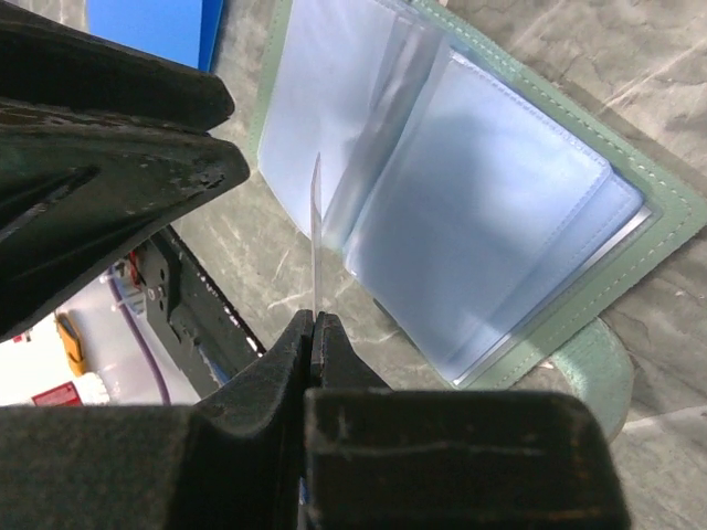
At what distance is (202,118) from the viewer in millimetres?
134

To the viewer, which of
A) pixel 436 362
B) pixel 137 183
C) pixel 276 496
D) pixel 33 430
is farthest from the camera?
pixel 436 362

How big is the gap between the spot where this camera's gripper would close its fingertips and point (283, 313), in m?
0.12

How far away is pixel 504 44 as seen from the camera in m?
0.13

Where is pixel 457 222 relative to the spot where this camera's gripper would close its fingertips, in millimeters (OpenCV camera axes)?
(44, -32, 7)

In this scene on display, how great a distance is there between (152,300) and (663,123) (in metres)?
0.38

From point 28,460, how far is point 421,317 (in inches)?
6.17

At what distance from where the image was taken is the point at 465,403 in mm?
34

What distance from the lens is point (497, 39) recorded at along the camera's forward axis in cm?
13.5

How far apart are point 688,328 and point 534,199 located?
50 mm

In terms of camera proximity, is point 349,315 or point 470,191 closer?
point 470,191

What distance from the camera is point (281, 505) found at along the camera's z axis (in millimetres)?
61

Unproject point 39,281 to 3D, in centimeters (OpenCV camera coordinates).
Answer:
(-7.9, 0.4, 11.7)

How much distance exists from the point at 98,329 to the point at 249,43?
508 millimetres

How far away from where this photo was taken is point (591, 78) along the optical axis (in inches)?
4.77

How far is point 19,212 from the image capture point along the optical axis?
0.326ft

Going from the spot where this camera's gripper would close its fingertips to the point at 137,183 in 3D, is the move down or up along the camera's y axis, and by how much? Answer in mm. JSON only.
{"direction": "up", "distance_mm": 37}

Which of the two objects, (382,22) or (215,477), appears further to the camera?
(382,22)

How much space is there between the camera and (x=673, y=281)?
4.76 inches

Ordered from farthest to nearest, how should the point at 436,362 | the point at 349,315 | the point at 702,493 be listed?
the point at 349,315
the point at 436,362
the point at 702,493

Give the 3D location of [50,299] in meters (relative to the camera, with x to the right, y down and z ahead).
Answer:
(-0.076, 0.009, 0.116)

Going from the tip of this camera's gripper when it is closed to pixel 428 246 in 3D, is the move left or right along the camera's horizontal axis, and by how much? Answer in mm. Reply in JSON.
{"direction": "right", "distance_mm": 36}

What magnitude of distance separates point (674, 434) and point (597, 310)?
39 mm

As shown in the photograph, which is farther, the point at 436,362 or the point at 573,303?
the point at 436,362

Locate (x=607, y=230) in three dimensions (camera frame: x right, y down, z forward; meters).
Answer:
(0.064, -0.009, 0.122)

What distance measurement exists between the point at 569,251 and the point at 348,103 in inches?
3.67

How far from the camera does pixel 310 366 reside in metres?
0.10
